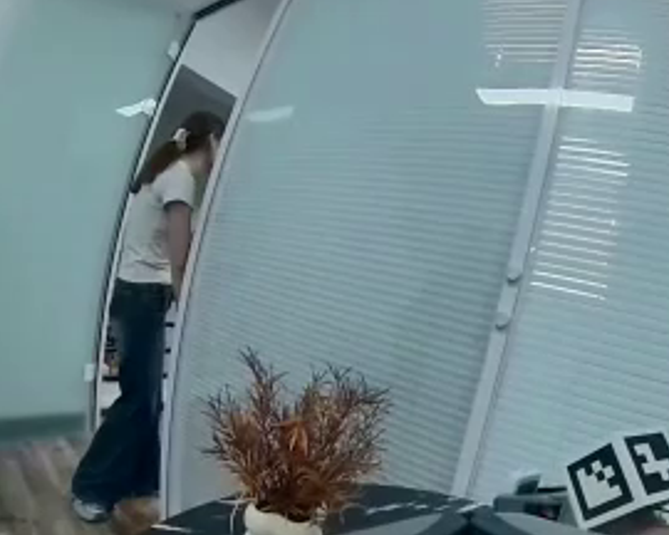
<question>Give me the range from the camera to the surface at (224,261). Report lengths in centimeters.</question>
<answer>Somewhere near 131 centimeters.</answer>
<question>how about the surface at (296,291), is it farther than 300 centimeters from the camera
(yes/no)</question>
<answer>no</answer>
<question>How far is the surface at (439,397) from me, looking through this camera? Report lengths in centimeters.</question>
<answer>Estimated at 74 centimeters.</answer>
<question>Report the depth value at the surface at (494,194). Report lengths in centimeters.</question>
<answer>Estimated at 75 centimeters.</answer>
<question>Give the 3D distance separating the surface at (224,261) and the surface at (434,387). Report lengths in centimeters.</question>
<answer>roughly 84 centimeters</answer>
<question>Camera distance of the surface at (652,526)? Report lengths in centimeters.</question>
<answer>It's roughly 17 centimeters from the lens.</answer>
